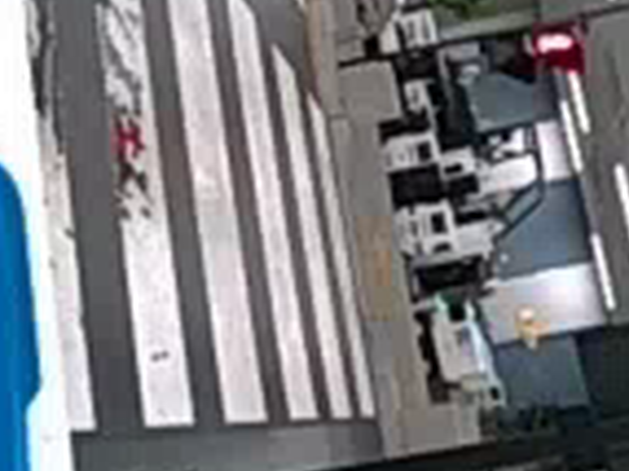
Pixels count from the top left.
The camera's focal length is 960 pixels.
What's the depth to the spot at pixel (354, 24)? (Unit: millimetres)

7584 mm

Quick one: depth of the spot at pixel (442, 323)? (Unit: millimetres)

8207 mm

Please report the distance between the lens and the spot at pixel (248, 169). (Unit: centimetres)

446.6 cm

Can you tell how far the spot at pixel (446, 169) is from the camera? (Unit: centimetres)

791.5 cm

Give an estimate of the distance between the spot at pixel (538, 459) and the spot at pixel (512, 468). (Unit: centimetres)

5.6 cm

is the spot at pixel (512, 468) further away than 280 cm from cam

no

